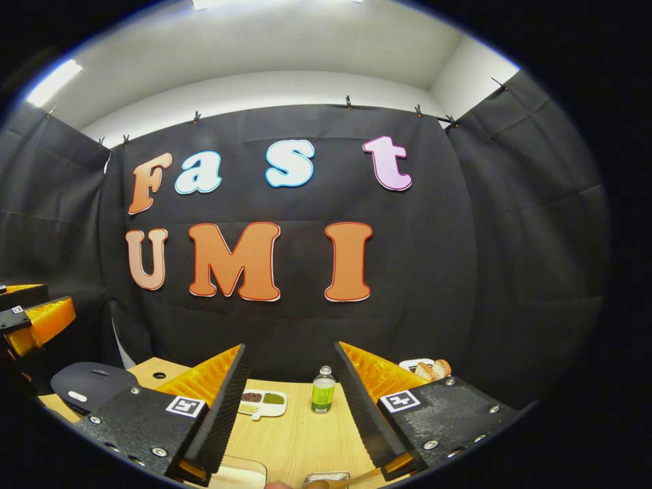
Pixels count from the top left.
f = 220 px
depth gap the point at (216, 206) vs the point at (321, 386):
12.2 inches.
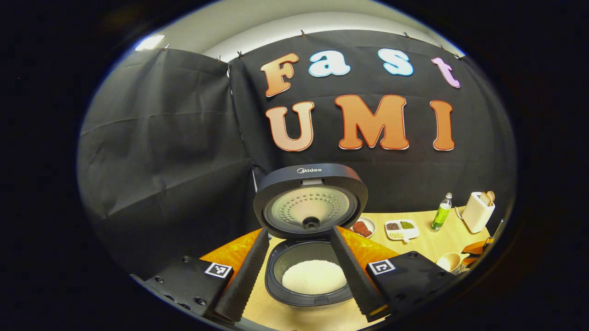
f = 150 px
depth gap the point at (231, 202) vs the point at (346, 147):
6.4 inches.
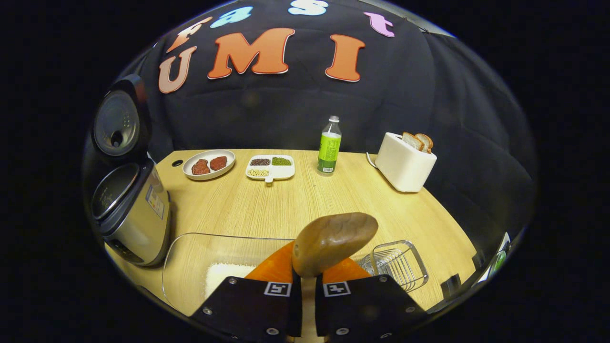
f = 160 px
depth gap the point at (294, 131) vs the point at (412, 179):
11.9 inches.
